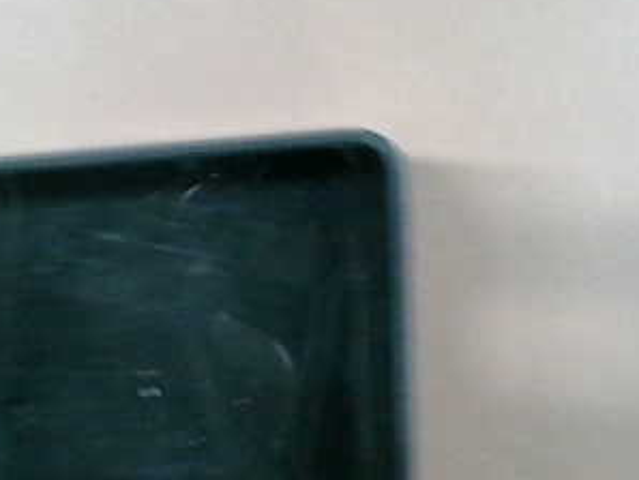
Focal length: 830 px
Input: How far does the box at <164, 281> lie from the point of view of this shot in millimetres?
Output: 330 millimeters.
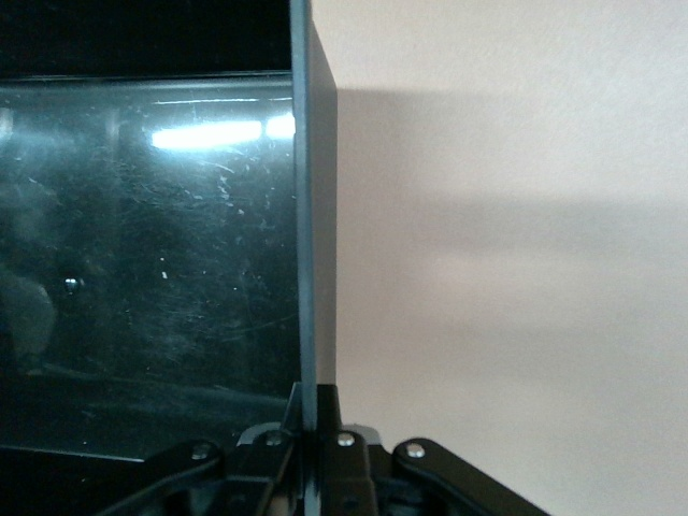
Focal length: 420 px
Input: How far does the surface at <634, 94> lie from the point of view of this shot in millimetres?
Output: 224 millimeters.
